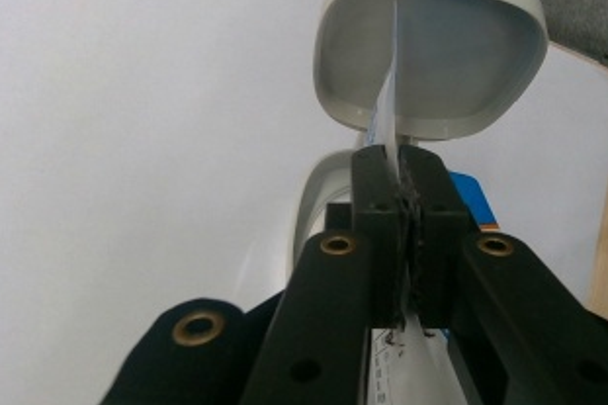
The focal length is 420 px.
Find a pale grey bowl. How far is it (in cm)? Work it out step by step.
Position in the image: (429, 49)
Edges: (317, 29), (539, 67)
Size in the image = √((539 - 317)² + (67 - 29)²) = 225 px
Real size ≈ 7.4 cm
Depth = focal length · real size / size in the image = 420 · 7.4 / 225 = 13.8 cm
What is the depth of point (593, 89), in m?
0.355
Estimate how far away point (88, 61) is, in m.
0.290
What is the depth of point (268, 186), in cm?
27.6
